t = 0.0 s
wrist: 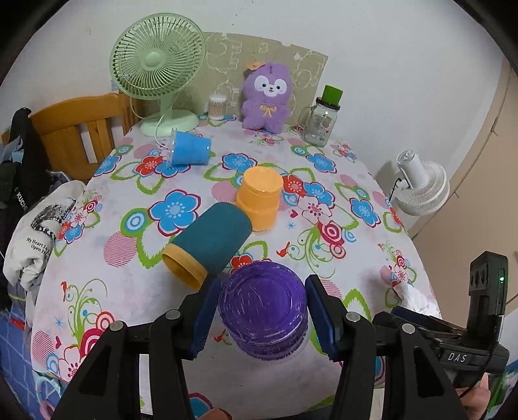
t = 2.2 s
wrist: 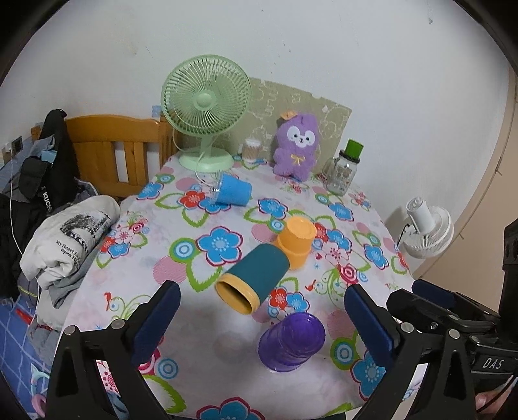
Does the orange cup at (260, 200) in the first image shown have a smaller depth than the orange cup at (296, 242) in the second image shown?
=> Yep.
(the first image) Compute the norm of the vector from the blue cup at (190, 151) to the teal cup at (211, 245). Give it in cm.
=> 21.5 centimetres.
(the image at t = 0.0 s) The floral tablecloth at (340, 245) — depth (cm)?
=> 31.1 centimetres.
